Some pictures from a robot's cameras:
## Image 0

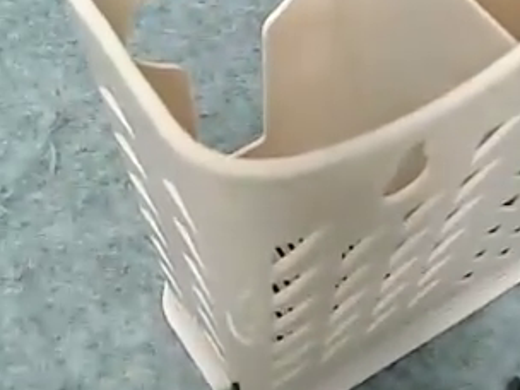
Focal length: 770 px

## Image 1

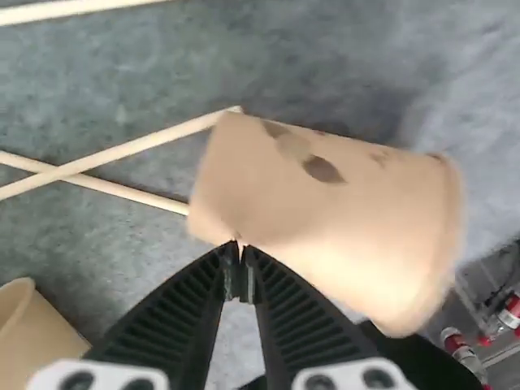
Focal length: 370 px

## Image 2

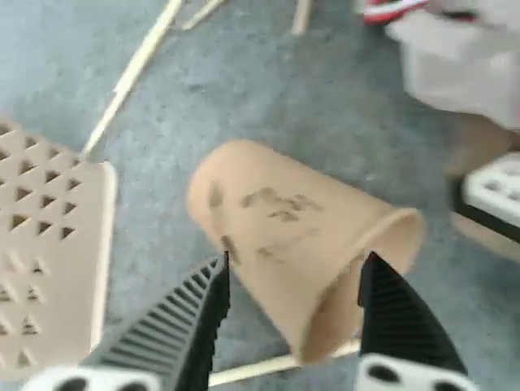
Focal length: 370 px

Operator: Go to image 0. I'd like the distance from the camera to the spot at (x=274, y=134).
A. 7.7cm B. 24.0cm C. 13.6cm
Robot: B. 24.0cm
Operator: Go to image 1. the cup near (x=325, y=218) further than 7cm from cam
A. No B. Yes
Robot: B. Yes
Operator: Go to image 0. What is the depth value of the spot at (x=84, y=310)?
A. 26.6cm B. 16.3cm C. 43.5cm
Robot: A. 26.6cm
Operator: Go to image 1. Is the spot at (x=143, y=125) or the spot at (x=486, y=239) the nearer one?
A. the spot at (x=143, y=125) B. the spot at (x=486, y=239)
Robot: A. the spot at (x=143, y=125)
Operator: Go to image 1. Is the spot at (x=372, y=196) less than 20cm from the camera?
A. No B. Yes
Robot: B. Yes
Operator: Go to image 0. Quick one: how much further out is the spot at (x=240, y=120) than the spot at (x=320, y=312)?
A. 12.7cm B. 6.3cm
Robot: A. 12.7cm
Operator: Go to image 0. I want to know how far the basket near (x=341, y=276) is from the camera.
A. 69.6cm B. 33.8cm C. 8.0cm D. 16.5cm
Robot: D. 16.5cm
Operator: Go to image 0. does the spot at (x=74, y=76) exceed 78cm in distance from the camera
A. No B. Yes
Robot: A. No
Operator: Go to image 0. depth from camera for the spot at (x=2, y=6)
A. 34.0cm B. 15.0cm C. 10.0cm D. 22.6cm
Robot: A. 34.0cm
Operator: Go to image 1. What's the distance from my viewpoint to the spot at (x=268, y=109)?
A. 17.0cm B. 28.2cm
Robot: A. 17.0cm
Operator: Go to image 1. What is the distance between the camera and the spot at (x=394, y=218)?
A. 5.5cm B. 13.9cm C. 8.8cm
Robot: B. 13.9cm
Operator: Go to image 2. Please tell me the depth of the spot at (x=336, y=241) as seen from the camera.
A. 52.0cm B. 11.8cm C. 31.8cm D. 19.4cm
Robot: B. 11.8cm
